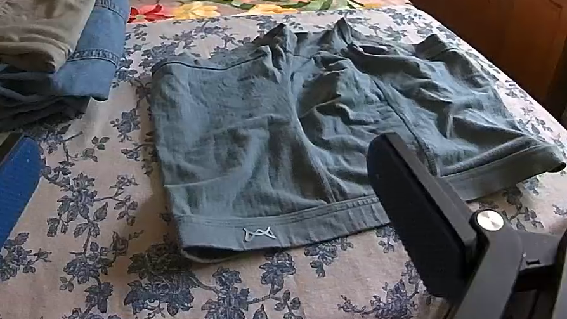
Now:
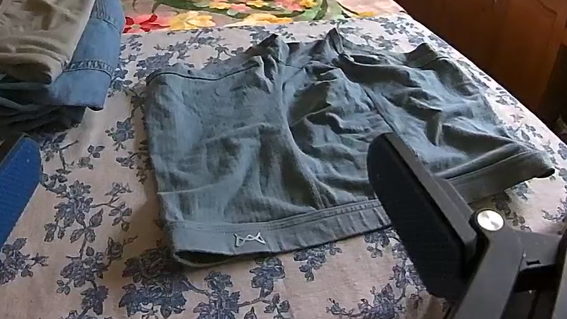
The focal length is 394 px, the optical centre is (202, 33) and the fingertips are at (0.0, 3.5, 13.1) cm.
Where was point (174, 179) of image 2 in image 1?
[181, 172]
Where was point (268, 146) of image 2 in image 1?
[277, 138]
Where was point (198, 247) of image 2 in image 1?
[207, 242]
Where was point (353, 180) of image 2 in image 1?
[364, 173]
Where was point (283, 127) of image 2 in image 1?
[292, 118]
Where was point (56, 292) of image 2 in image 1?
[59, 289]
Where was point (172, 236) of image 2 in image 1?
[179, 231]
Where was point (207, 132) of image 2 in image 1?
[215, 123]
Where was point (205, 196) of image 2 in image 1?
[213, 189]
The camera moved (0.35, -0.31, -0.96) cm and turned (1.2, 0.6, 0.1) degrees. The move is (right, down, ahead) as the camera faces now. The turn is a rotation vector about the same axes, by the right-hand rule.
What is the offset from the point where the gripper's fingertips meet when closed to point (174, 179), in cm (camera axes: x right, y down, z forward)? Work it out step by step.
Match in image 1: (181, 172)
Lens distortion: small
Without the rotation = (181, 172) rotated by (-1.2, -0.6, -0.1) degrees = (177, 181)
Shift in x = 177 - 174 = 3 px, too small to triangulate
Depth ~ 32.2 cm
Right of the camera ~ -2.4 cm
Down from the camera ~ 12.6 cm
From the fingertips = (right, down, depth) - fingertips = (-2.4, 12.6, 32.2) - (0.0, 3.5, 13.1) = (-2.4, 9.1, 19.1) cm
Between the fingers? no
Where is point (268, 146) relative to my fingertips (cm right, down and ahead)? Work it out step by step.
Match in image 1: (277, 138)
Lens distortion: small
Without the rotation = (277, 138) rotated by (-1.2, -0.6, -0.1) degrees = (273, 147)
Shift in x = 273 - 268 = 5 px, too small to triangulate
Depth ~ 34.9 cm
Right of the camera ~ 6.1 cm
Down from the camera ~ 10.5 cm
From the fingertips = (right, down, depth) - fingertips = (6.1, 10.5, 34.9) - (0.0, 3.5, 13.1) = (6.1, 7.0, 21.8) cm
Between the fingers? no
